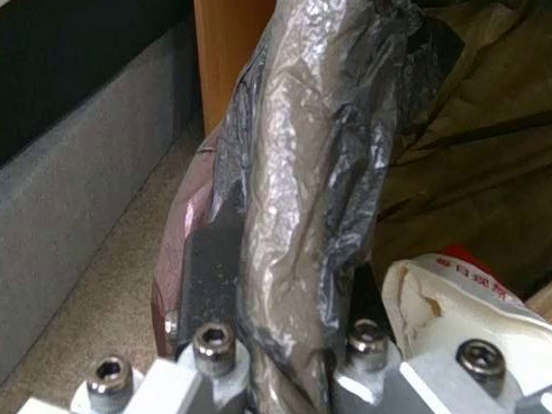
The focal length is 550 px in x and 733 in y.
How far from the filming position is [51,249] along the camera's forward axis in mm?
625

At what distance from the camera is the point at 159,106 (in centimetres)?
77.9

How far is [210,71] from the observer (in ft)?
2.406

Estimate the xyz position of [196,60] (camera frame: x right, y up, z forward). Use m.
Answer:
(-0.123, 0.170, 0.839)

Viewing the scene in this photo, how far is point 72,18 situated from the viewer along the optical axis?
0.564m

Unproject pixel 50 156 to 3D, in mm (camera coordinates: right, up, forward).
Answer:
(-247, 41, 583)

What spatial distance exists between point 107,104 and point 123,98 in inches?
1.28

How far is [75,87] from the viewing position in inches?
23.54

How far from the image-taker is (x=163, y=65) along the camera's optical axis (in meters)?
0.757

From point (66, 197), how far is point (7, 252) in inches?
3.69

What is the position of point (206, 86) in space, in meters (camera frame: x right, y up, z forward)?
(-0.094, 0.123, 0.737)

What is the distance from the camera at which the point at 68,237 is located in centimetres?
64.9

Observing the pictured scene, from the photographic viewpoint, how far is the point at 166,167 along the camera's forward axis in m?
0.825

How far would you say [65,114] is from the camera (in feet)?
1.968
